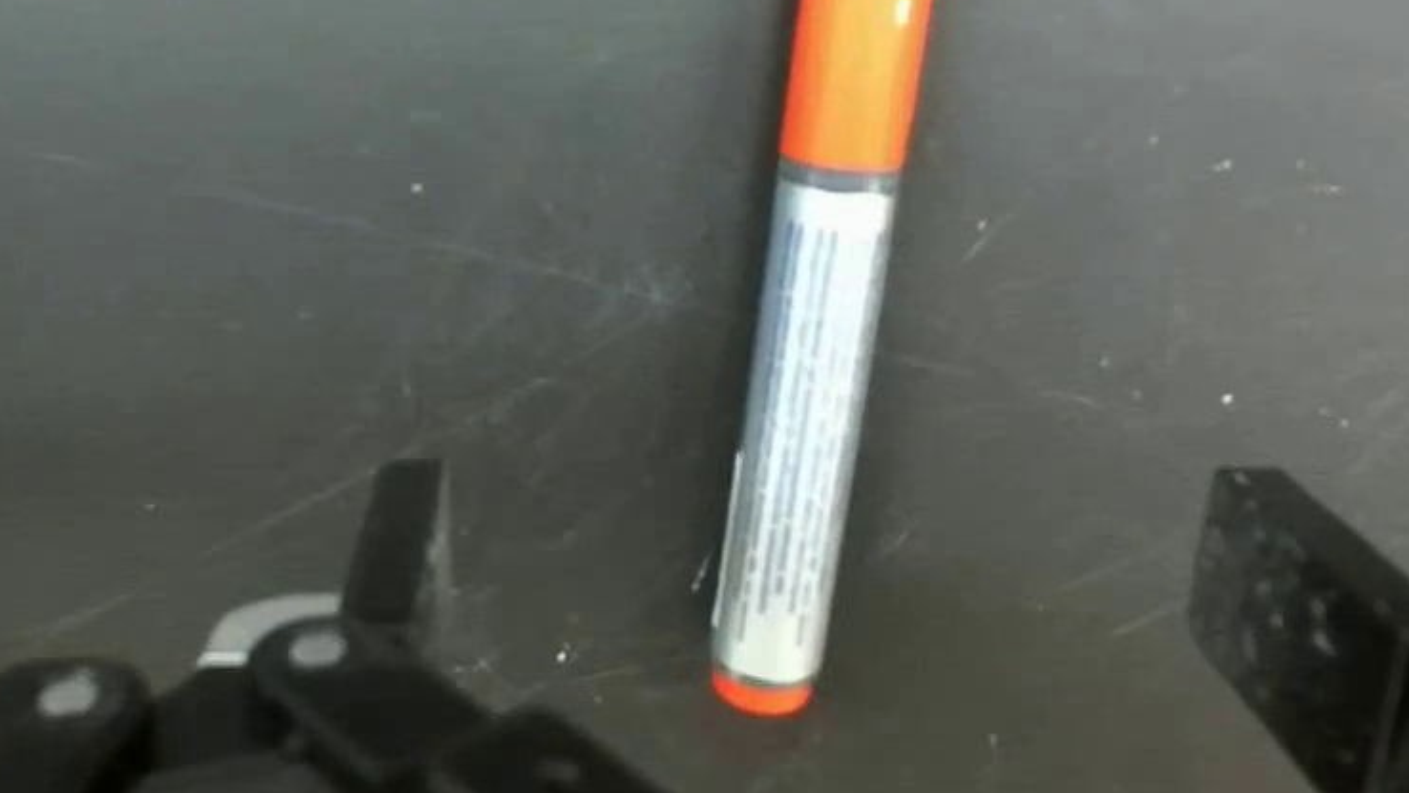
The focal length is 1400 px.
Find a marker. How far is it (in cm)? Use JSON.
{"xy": [846, 96], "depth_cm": 19.9}
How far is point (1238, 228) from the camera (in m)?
0.22
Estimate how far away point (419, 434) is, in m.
0.23
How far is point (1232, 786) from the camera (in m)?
0.26
